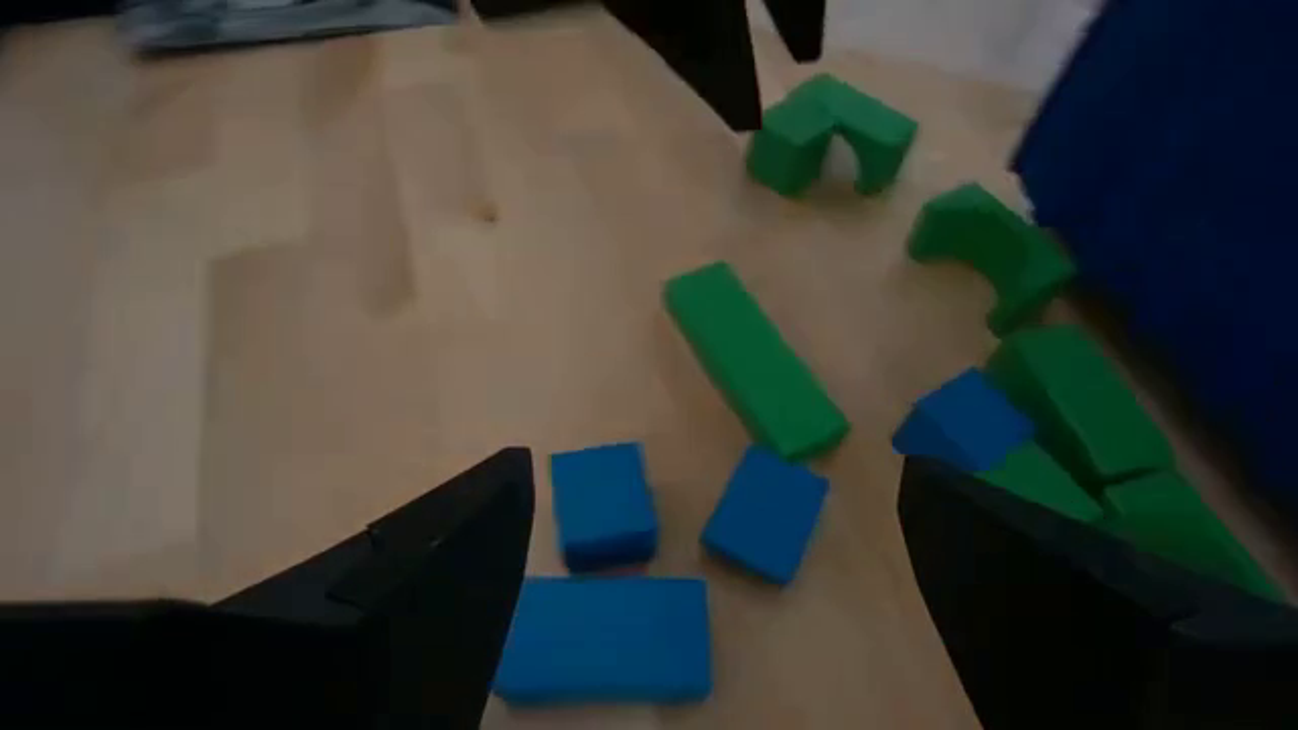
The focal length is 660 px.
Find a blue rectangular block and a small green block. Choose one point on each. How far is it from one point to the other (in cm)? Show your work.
Blue rectangular block: pixel (759, 528), depth: about 20.5 cm
Small green block: pixel (1051, 372), depth: about 23.5 cm
Offset in the image plane: about 12.0 cm
Depth offset = 23.5 - 20.5 = 3.0 cm
Distance = sqrt(offset in the image plane^2 + depth offset^2) = sqrt(12.0^2 + 3.0^2) = 12.4 cm
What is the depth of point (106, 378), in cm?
25.3
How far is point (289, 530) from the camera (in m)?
0.221
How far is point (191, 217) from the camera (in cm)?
30.3
